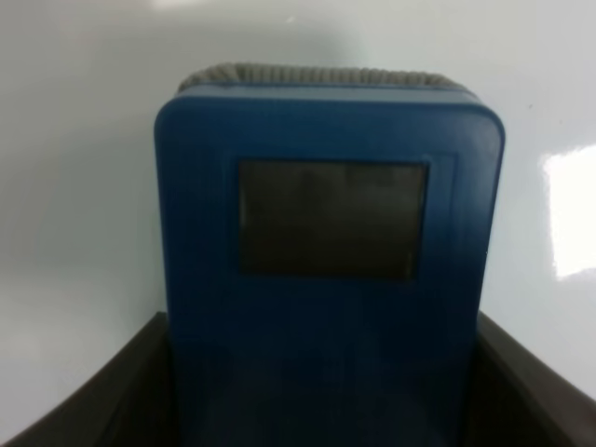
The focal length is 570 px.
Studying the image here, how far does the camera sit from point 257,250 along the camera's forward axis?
10.1cm

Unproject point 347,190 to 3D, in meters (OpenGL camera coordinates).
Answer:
(0.008, 0.006, -0.097)

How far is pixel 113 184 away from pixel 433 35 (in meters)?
0.090

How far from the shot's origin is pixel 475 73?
145 millimetres

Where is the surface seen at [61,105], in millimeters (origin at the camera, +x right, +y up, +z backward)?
(-61, 30, -146)

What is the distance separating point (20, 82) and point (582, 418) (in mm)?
143

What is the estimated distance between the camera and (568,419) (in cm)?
8.7

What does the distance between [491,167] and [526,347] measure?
0.035 m

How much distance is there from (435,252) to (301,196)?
0.026 m

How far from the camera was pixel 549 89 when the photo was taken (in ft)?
0.472

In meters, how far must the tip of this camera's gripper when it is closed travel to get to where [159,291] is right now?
0.057

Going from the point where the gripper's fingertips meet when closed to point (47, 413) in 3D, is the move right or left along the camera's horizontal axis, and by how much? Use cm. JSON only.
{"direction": "left", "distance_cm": 3.9}

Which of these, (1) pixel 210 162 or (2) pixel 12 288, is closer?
(1) pixel 210 162

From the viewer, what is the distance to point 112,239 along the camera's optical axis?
0.153 metres

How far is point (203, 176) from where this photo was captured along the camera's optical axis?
97 mm

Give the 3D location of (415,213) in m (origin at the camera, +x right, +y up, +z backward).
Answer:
(0.020, 0.002, -0.098)

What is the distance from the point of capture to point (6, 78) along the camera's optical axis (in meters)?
0.145

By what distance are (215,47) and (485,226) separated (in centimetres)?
8.1

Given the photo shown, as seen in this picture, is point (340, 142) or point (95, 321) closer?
point (340, 142)

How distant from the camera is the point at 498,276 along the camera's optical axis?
154 millimetres

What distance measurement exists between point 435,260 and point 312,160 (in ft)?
0.093

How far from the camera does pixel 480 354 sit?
0.348ft

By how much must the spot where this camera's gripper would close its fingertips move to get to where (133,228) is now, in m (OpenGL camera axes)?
(-0.047, 0.029, -0.033)

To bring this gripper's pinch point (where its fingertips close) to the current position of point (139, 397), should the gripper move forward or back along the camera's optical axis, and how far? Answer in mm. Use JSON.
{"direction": "back", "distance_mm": 23}

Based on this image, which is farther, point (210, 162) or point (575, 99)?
point (575, 99)
